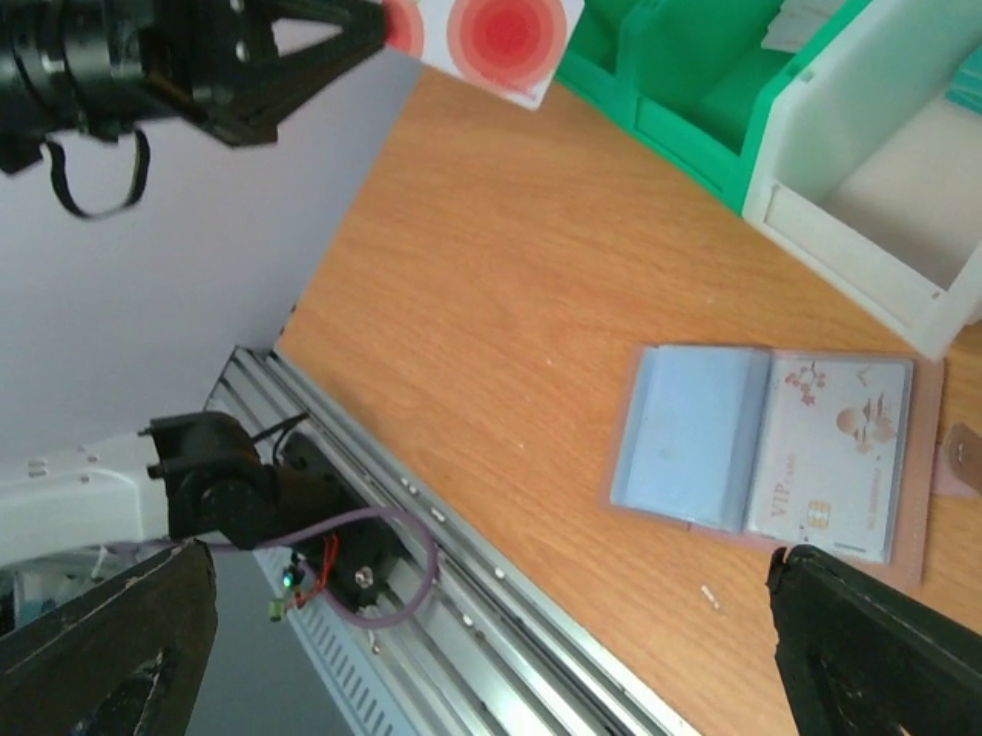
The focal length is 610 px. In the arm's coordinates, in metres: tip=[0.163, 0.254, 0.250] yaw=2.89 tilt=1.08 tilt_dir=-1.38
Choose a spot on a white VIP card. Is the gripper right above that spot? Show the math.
White VIP card: at (830, 456)
Spot straight below the gripper: (838, 632)
Gap right in the picture ≈ 0.016 m
Gap up in the picture ≈ 0.075 m
Picture right, in the arm's axes = (cos(yaw), sin(yaw)) = (cos(2.89), sin(2.89)) = (-0.969, 0.249)
Picture up, in the arm's axes = (-sin(yaw), cos(yaw)) = (-0.249, -0.969)
Move = gap right × picture right + gap up × picture up = 0.016 × (-0.969, 0.249) + 0.075 × (-0.249, -0.969) = (-0.034, -0.069) m
New position = tip + move = (0.163, 0.254) + (-0.034, -0.069) = (0.129, 0.185) m
Distance to move = √((-0.034)² + (-0.069)²) = 0.077 m
Lined up (within 0.02 m)? 0.077 ≥ 0.02, so no
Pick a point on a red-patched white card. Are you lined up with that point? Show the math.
Red-patched white card: at (502, 46)
Spot straight below the gripper: (838, 632)
Gap right in the picture ≈ -0.042 m
Gap up in the picture ≈ 0.230 m
Picture right, in the arm's axes = (cos(yaw), sin(yaw)) = (cos(2.89), sin(2.89)) = (-0.969, 0.249)
Picture up, in the arm's axes = (-sin(yaw), cos(yaw)) = (-0.249, -0.969)
Move = gap right × picture right + gap up × picture up = -0.042 × (-0.969, 0.249) + 0.230 × (-0.249, -0.969) = (-0.017, -0.233) m
New position = tip + move = (0.163, 0.254) + (-0.017, -0.233) = (0.146, 0.021) m
Distance to move = √((-0.017)² + (-0.233)²) = 0.234 m
Lined up (within 0.02 m)? 0.234 ≥ 0.02, so no
